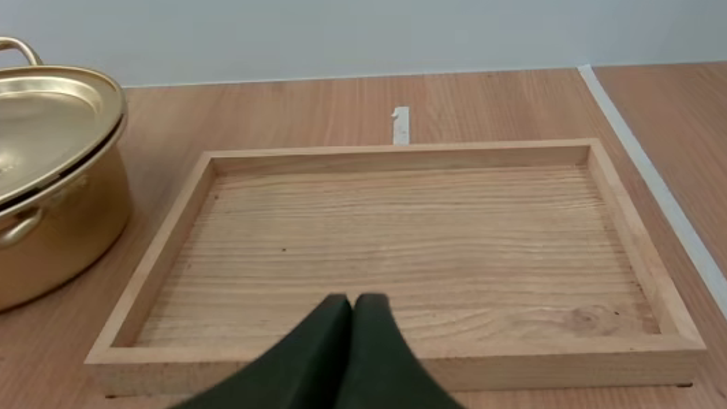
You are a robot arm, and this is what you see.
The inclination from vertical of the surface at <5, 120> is 79°.
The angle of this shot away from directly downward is 50°.
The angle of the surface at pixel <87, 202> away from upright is 14°.
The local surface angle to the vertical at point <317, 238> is 89°.
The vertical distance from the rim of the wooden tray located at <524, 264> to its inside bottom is 0.016m.
